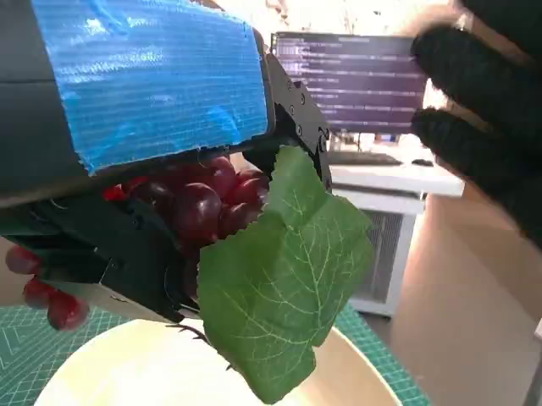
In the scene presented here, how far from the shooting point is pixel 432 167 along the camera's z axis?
129.2 cm

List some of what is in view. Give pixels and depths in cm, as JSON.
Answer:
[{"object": "dark monitor screen", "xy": [360, 80], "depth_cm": 123.8}]

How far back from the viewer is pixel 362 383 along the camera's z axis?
26.3 cm

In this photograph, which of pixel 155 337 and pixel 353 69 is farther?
pixel 353 69

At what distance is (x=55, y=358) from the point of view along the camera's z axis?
32.1cm

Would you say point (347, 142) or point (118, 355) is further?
point (347, 142)

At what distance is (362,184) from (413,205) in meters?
0.191

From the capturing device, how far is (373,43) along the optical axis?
1188 mm

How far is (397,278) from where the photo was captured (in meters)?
1.446

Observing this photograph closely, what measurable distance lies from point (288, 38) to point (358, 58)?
267 millimetres

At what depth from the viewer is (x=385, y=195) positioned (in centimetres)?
118.3

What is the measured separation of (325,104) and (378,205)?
0.439 m

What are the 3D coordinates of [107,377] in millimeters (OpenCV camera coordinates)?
(-122, 130, 248)

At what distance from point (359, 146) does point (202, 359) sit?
1341mm

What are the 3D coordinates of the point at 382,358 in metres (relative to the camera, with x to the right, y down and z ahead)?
(0.117, 0.160, 0.344)

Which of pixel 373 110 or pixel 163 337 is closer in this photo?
pixel 163 337

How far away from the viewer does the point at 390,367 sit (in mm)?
331

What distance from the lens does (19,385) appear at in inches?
11.37
